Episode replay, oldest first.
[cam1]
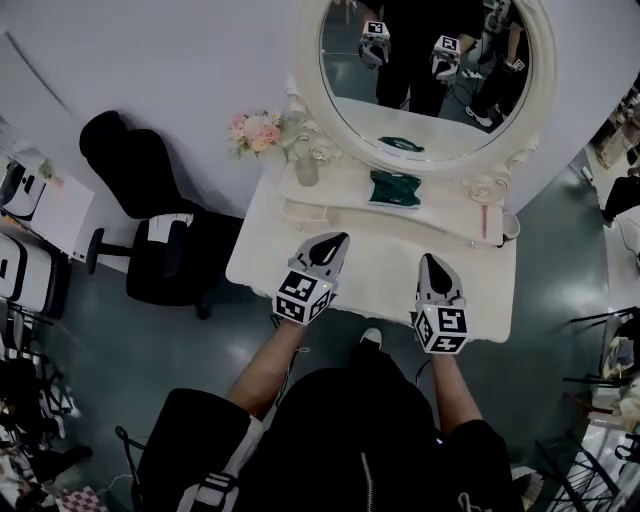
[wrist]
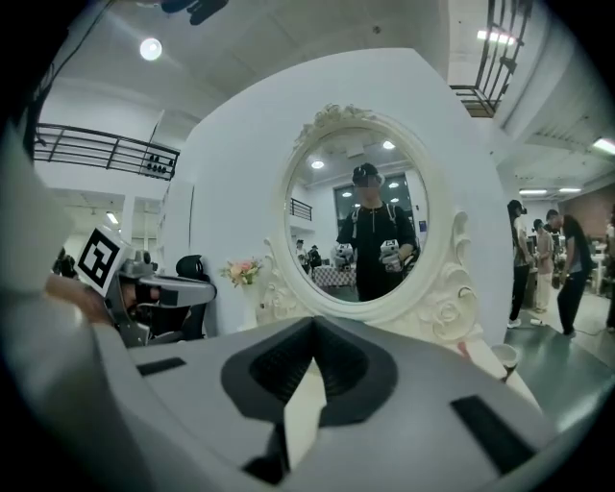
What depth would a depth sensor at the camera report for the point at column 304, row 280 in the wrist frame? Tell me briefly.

Estimated at 47.6 cm.

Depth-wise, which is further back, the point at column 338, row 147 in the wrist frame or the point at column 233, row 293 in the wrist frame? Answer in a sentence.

The point at column 233, row 293 in the wrist frame is the farther one.

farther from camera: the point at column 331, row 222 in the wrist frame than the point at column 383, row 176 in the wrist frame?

yes

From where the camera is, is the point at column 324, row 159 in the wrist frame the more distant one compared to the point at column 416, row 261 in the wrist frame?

yes

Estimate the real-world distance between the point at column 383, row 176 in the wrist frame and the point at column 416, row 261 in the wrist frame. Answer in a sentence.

That's roughly 26.3 cm.

